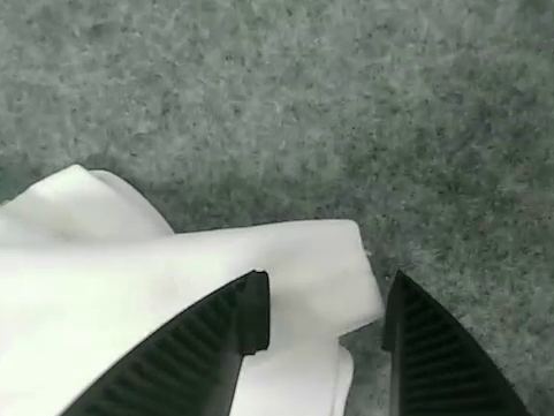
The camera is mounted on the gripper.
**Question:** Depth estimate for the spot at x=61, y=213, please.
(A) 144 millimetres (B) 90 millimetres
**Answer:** (A) 144 millimetres

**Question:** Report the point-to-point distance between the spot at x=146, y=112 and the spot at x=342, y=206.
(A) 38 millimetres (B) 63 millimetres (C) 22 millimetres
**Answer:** (B) 63 millimetres

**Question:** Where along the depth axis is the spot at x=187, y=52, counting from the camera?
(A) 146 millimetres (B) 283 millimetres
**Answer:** (A) 146 millimetres

